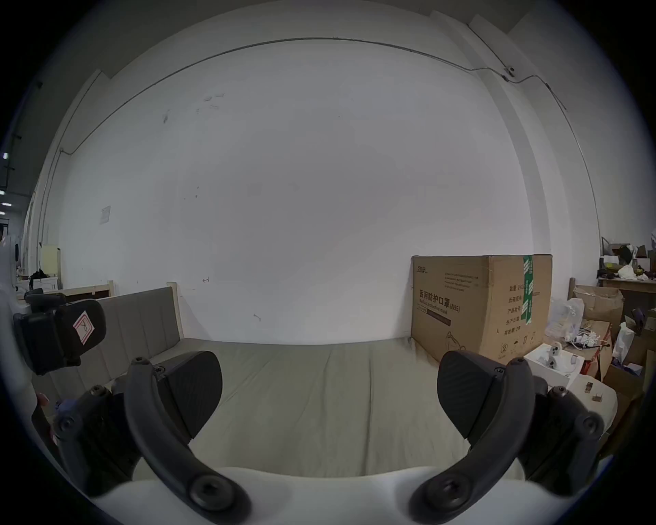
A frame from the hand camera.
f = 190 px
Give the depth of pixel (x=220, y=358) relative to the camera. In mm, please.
821
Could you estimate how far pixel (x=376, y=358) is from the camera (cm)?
85.6
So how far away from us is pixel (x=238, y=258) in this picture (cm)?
105.3
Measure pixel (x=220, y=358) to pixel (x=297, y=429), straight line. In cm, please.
61.1
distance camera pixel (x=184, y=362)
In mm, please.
60
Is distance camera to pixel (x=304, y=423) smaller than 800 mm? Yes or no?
Yes.
